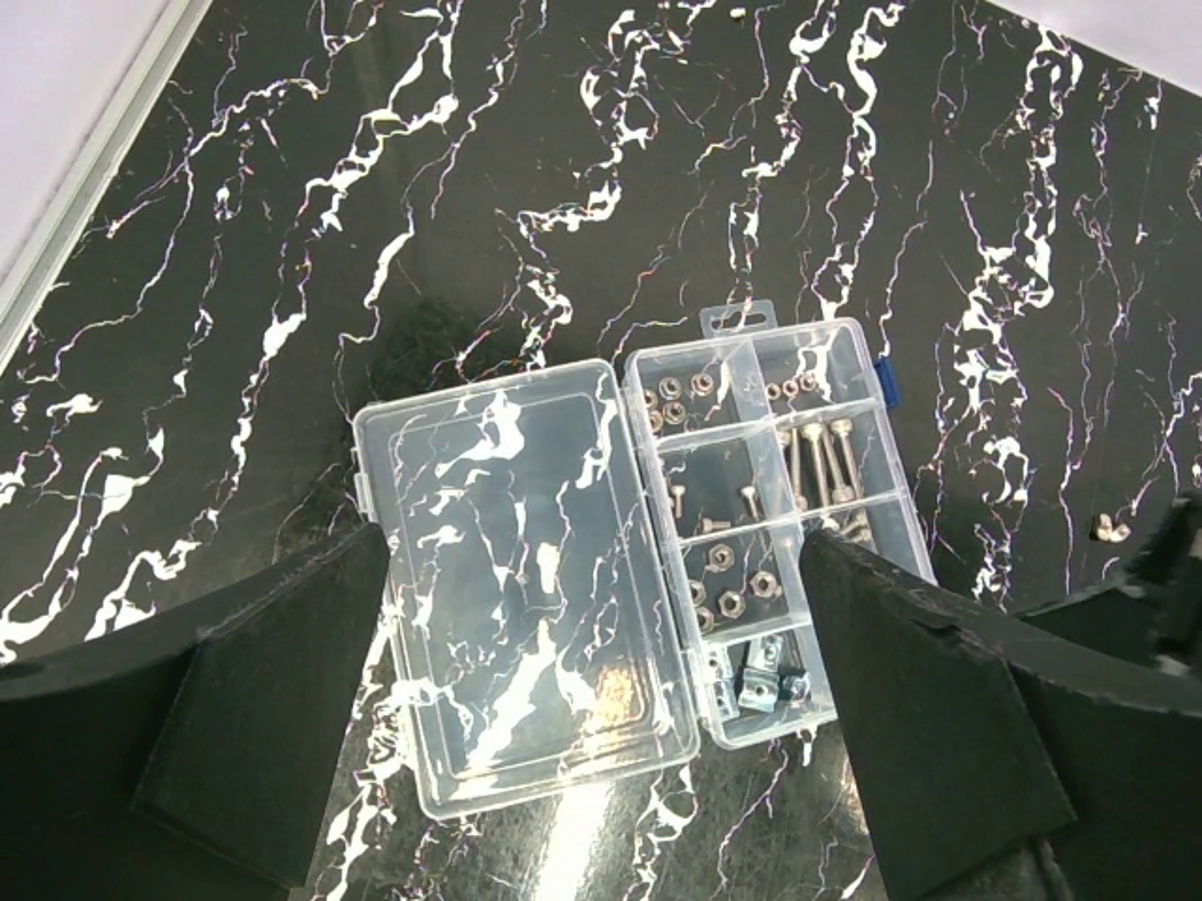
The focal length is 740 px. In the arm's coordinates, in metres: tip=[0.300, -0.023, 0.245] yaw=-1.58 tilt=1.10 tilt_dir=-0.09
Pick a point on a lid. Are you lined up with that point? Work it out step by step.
Lid: at (502, 488)
Going straight down, the gripper lands at: (517, 597)
Gap right in the image ≈ -0.010 m
Gap up in the image ≈ 0.056 m
Image right, in the arm's axes = (cos(yaw), sin(yaw)) = (cos(-1.58), sin(-1.58)) = (-0.009, -1.000)
Image up, in the arm's axes = (-sin(yaw), cos(yaw)) = (1.000, -0.009)
Move = gap right × image right + gap up × image up = -0.010 × (-0.009, -1.000) + 0.056 × (1.000, -0.009) = (0.056, 0.009) m
New position = tip + move = (0.300, -0.023) + (0.056, 0.009) = (0.356, -0.014) m
Length of the move = √(0.056² + 0.009²) = 0.057 m
Lined up (within 0.02 m)? 0.057 ≥ 0.02, so no
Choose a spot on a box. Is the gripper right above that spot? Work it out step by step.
Box: at (560, 656)
Going straight down, the gripper lands at: (517, 597)
Gap right in the image ≈ 0.023 m
Gap up in the image ≈ -0.029 m
Image right, in the arm's axes = (cos(yaw), sin(yaw)) = (cos(-1.58), sin(-1.58)) = (-0.009, -1.000)
Image up, in the arm's axes = (-sin(yaw), cos(yaw)) = (1.000, -0.009)
Move = gap right × image right + gap up × image up = 0.023 × (-0.009, -1.000) + (-0.029) × (1.000, -0.009) = (-0.029, -0.023) m
New position = tip + move = (0.300, -0.023) + (-0.029, -0.023) = (0.271, -0.046) m
Length of the move = √((-0.029)² + (-0.023)²) = 0.037 m
Lined up (within 0.02 m)? 0.037 ≥ 0.02, so no
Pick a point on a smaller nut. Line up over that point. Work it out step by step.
Smaller nut: at (733, 605)
Going straight down, the gripper lands at: (517, 597)
Gap right in the image ≈ 0.115 m
Gap up in the image ≈ -0.002 m
Image right, in the arm's axes = (cos(yaw), sin(yaw)) = (cos(-1.58), sin(-1.58)) = (-0.009, -1.000)
Image up, in the arm's axes = (-sin(yaw), cos(yaw)) = (1.000, -0.009)
Move = gap right × image right + gap up × image up = 0.115 × (-0.009, -1.000) + (-0.002) × (1.000, -0.009) = (-0.003, -0.115) m
New position = tip + move = (0.300, -0.023) + (-0.003, -0.115) = (0.297, -0.138) m
Length of the move = √((-0.003)² + (-0.115)²) = 0.115 m
Lined up already (within 0.02 m)? 0.115 ≥ 0.02, so no
